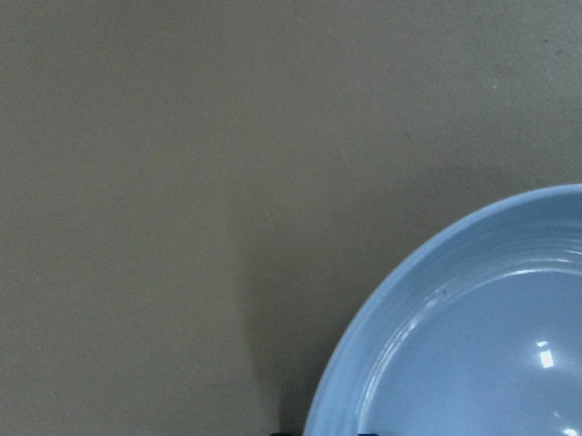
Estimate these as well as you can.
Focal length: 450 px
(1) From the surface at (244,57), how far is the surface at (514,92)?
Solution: 10.3 centimeters.
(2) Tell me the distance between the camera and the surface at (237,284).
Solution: 15.7 centimeters.
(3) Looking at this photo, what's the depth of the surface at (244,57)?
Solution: 15.8 centimeters.
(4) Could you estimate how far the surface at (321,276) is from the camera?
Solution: 16.1 centimeters.
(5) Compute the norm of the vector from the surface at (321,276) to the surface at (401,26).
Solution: 9.7 centimeters.
